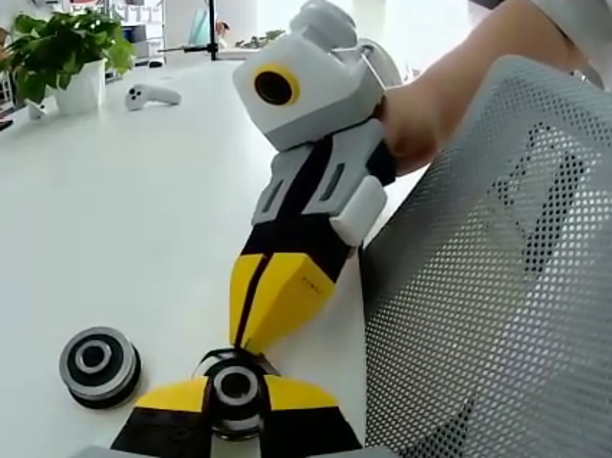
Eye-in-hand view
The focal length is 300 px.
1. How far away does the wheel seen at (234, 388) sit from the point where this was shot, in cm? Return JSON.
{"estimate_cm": 11.8}
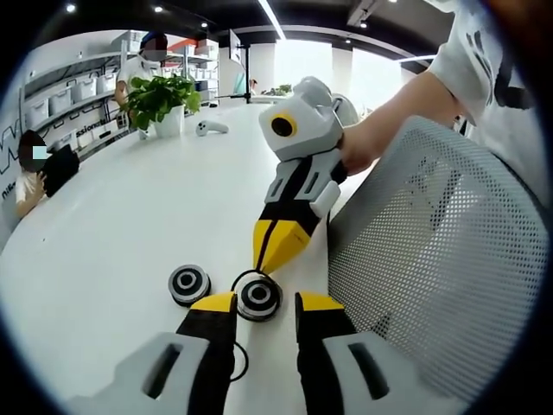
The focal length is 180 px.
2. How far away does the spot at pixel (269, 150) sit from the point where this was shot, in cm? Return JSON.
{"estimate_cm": 47.6}
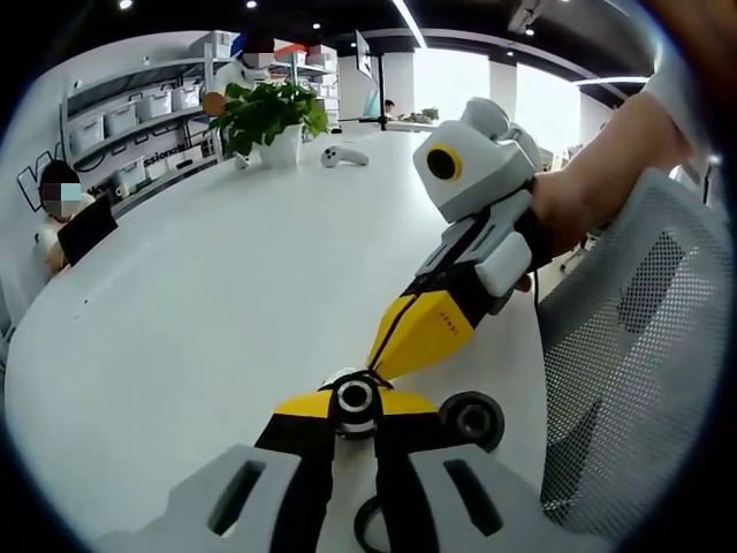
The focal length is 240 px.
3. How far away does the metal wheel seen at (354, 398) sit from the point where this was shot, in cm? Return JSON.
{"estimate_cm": 12.1}
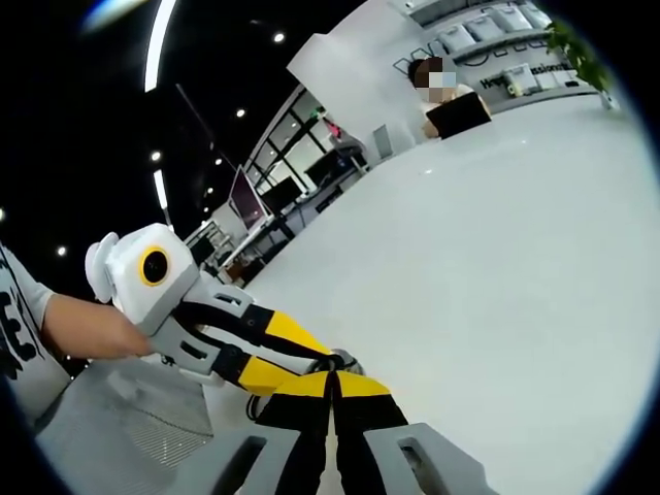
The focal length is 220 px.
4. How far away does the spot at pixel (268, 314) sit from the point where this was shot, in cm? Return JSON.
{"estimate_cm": 15.1}
